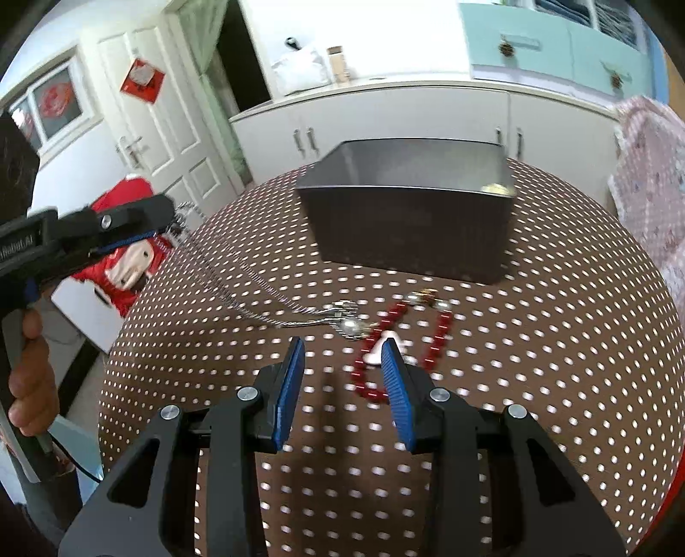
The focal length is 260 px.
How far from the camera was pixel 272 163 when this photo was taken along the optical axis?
1.10m

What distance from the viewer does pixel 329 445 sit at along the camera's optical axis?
0.12 m

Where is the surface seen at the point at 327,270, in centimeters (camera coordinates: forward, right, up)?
(20.6, -1.0, 0.9)

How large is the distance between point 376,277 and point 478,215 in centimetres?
8.4

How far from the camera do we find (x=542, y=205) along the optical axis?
0.20 m

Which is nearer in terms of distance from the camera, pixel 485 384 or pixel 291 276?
pixel 485 384

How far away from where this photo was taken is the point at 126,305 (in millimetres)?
738

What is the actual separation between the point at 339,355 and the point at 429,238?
88 mm

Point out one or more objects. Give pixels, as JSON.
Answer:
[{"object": "red bracelet", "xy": [441, 339]}]

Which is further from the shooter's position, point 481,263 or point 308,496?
point 481,263

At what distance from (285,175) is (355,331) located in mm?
297

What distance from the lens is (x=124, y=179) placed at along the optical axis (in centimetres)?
65.9

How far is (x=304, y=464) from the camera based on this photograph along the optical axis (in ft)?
0.36

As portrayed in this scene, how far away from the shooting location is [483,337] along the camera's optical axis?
13.5 cm

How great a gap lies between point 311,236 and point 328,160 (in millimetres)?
71

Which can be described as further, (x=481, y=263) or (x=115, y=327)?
(x=115, y=327)

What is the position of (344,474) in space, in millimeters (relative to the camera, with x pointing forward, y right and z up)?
(103, 2, -93)

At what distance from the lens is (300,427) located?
4.93 inches
